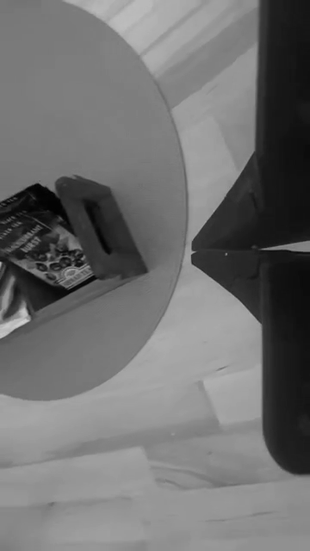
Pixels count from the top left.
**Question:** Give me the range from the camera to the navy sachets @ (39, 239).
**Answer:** From the viewpoint of this photo, the navy sachets @ (39, 239) are 0.187 meters away.

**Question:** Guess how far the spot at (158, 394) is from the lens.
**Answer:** The distance between the camera and the spot at (158, 394) comes out to 0.241 meters.

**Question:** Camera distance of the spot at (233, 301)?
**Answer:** From where the picture was taken, the spot at (233, 301) is about 0.211 meters away.

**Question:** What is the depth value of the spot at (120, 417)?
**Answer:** The camera is separated from the spot at (120, 417) by 0.257 meters.

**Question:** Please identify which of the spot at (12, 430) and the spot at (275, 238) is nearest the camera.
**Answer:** From the camera's viewpoint, the closer of the spot at (12, 430) and the spot at (275, 238) is the spot at (275, 238).

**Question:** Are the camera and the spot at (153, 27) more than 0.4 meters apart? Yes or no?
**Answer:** No.

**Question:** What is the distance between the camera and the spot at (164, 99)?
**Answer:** The image puts the spot at (164, 99) at a depth of 0.208 meters.

